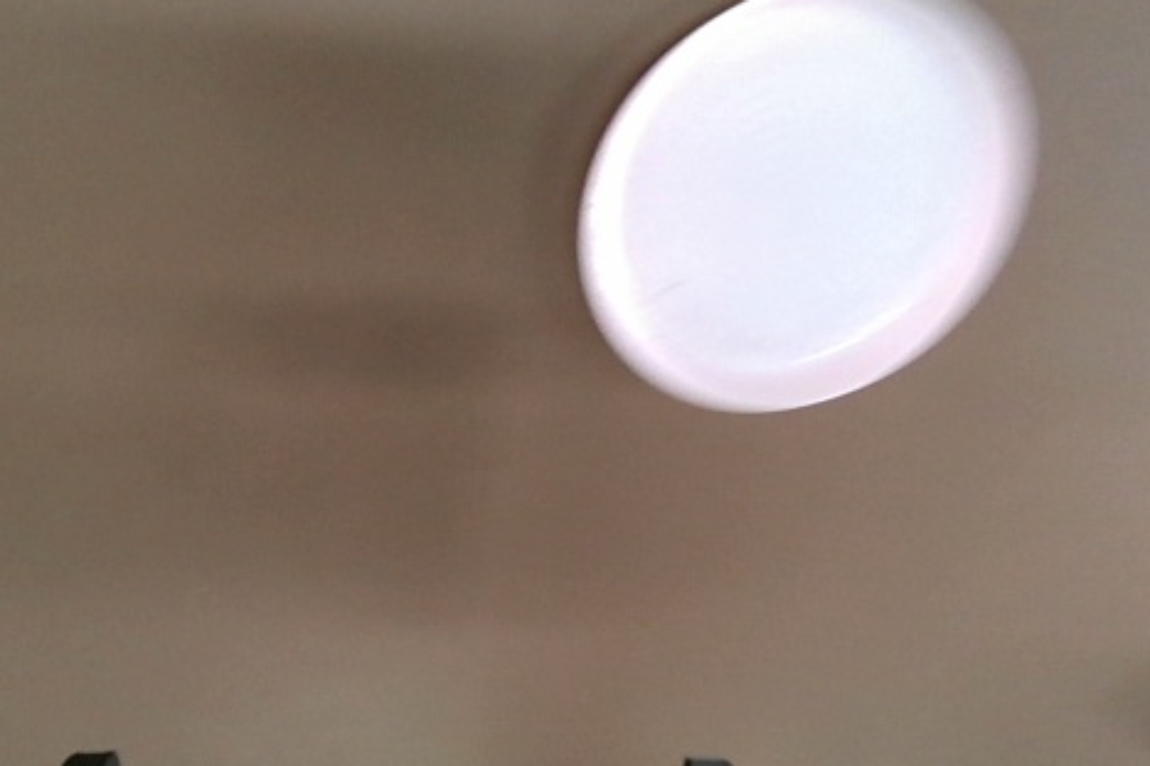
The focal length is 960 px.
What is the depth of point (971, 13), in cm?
38.2
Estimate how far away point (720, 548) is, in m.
0.509
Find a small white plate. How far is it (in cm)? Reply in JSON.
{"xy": [808, 185], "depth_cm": 41.1}
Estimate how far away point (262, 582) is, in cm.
49.6
